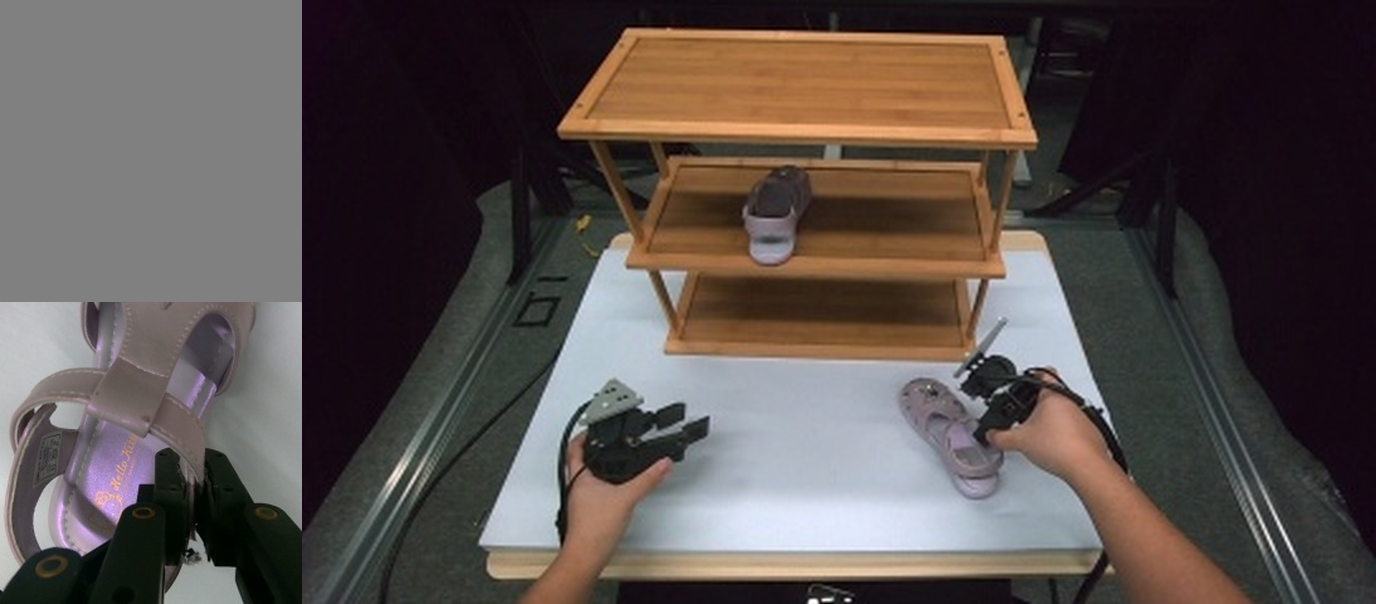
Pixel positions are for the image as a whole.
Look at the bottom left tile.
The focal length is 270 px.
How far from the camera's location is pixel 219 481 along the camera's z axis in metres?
0.080

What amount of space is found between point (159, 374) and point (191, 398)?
32mm

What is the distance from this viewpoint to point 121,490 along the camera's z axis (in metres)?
0.117

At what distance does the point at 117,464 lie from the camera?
114mm

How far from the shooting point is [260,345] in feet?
0.426

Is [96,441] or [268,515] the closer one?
[268,515]

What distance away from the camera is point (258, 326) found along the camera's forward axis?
0.423ft

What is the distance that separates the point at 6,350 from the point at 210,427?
0.360 feet

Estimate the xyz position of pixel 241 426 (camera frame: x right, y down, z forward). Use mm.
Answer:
(46, -14, 136)

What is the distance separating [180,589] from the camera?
16.4cm

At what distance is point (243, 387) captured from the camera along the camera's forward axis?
134 mm

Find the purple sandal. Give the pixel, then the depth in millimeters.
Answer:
(139, 428), 70 millimeters

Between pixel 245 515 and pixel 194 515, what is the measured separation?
0.070ft

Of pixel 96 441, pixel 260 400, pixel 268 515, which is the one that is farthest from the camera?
pixel 260 400

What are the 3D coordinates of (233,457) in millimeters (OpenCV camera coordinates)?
(43, 2, 139)

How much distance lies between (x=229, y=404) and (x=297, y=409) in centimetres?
3.4

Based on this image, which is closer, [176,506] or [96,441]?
[176,506]

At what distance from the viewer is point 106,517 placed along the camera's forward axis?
0.121 m
